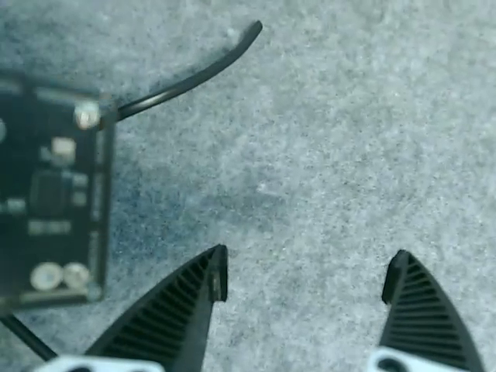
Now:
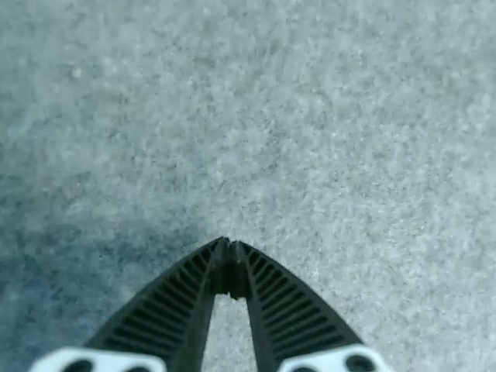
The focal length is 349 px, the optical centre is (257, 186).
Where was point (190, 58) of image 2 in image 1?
[341, 183]
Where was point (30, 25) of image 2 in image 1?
[231, 117]
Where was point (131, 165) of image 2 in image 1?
[268, 256]
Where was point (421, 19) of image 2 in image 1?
out of view
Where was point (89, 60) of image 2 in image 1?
[265, 159]
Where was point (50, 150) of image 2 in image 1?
[214, 223]
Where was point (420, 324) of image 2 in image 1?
out of view
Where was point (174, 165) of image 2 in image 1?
[301, 267]
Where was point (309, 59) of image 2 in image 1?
[437, 215]
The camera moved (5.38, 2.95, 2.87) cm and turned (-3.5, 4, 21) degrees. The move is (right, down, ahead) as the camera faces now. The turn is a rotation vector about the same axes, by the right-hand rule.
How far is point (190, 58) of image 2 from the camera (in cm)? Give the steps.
Same point in image 1: (341, 183)
Lens distortion: small
With the camera's turn undone = (341, 183) rotated by (3.5, -4, -21) degrees = (306, 137)
Parallax in x = 306 − 190 = 116 px
Pixels from centre = 306 − 257 = 49 px
Depth = (focal length × move right − pixels from centre × move ahead) / parallax = (349 × 5.38 − 49 × 2.87) / 116 = (1877.62 − 140.63) / 116 = 1736.99 / 116 = 15.0 cm
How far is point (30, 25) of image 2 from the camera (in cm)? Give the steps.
Same point in image 1: (231, 117)
Lens distortion: small
With the camera's turn undone = (231, 117) rotated by (3.5, -4, -21) degrees = (179, 113)
Parallax in x = 179 − 30 = 149 px
Pixels from centre = 179 − 257 = -78 px
Depth = (focal length × move right − pixels from centre × move ahead) / parallax = (349 × 5.38 − (-78) × 2.87) / 149 = (1877.62 − (-223.86)) / 149 = 2101.48 / 149 = 14.1 cm
